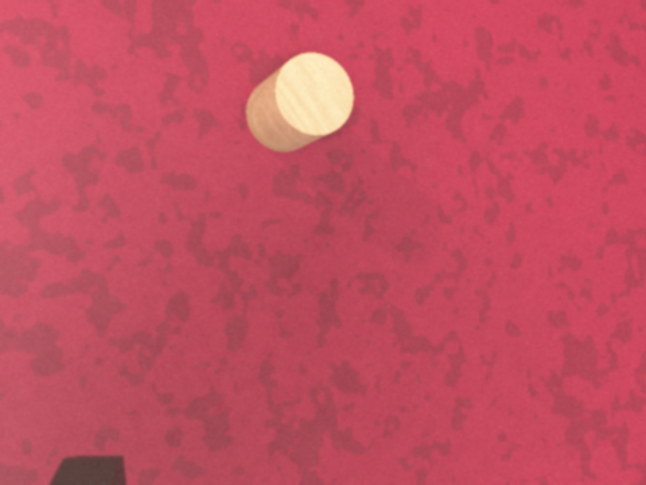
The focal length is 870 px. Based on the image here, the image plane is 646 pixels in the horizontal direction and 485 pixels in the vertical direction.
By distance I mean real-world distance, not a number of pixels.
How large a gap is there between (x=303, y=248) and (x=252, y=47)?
3.08 inches

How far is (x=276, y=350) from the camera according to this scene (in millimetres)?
325

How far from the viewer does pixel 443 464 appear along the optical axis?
13.66 inches

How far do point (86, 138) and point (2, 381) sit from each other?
88 millimetres

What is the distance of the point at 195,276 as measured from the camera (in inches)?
12.44

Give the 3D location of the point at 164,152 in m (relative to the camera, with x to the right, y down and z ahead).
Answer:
(-0.057, -0.032, 0.315)

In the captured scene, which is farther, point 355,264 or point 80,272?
point 355,264

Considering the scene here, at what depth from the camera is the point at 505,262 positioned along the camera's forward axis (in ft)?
1.190

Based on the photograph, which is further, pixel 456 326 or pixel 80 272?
pixel 456 326

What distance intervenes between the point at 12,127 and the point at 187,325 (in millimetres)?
92

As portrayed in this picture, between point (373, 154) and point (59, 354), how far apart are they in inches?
5.53

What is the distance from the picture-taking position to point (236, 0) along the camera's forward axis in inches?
12.90

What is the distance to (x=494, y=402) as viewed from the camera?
1.171 feet

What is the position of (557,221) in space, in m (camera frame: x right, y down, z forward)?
(0.100, -0.009, 0.373)

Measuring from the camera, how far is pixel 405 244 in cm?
34.7

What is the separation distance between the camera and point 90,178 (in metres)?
0.305
